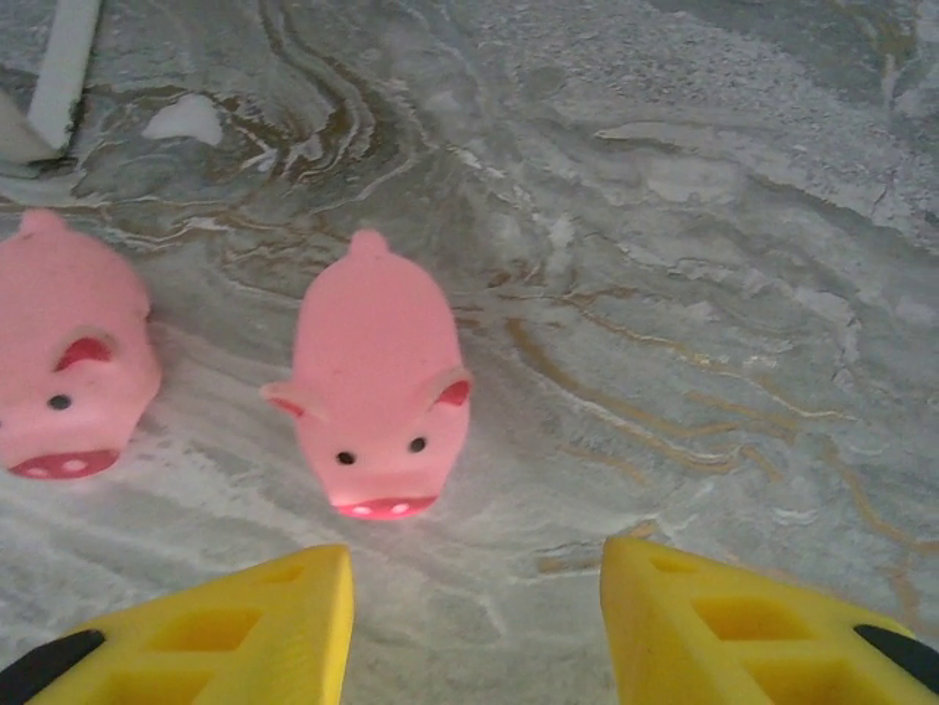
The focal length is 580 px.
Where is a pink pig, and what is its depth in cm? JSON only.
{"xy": [379, 387], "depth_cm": 9.0}
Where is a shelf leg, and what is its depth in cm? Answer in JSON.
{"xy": [59, 74], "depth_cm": 15.9}
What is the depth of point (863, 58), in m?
0.160
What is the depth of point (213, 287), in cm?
13.0
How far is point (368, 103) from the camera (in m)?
0.155
